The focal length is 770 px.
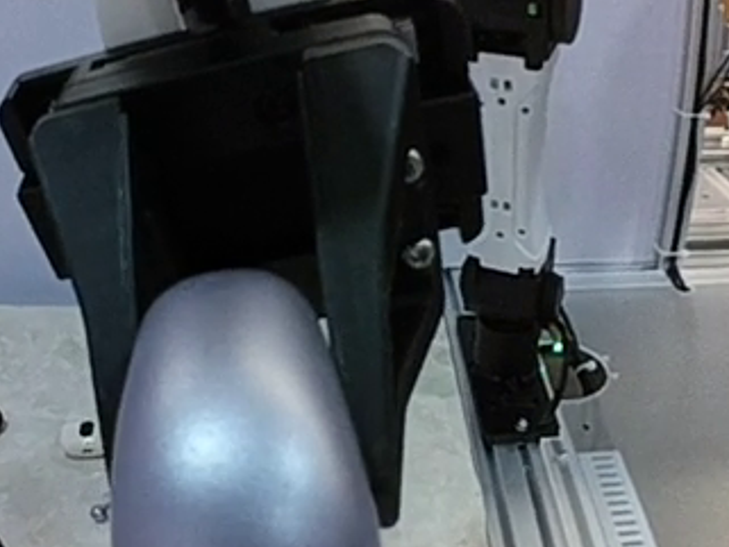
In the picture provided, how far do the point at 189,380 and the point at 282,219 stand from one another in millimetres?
85

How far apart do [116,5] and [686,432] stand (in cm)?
64.3

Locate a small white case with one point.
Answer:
[82,439]

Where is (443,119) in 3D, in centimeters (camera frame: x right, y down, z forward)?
(1.7, -3.3, 16.2)

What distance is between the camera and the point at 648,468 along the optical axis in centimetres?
61.9

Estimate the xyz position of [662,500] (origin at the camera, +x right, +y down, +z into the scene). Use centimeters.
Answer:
(24.6, 18.6, 58.8)

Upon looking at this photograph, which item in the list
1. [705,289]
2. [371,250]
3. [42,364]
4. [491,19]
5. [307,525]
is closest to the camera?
[307,525]

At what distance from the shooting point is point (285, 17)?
6.16 inches

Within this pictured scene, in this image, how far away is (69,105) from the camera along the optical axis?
141 millimetres

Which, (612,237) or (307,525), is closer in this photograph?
(307,525)

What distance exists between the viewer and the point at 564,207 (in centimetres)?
89.5

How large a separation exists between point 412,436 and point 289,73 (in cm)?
55.8

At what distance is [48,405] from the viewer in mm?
692

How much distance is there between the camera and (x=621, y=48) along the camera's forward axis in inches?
31.59

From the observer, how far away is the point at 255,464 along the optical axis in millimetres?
74

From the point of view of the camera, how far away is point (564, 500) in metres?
0.593

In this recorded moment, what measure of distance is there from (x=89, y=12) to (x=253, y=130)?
719 millimetres

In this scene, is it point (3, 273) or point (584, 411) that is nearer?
point (584, 411)
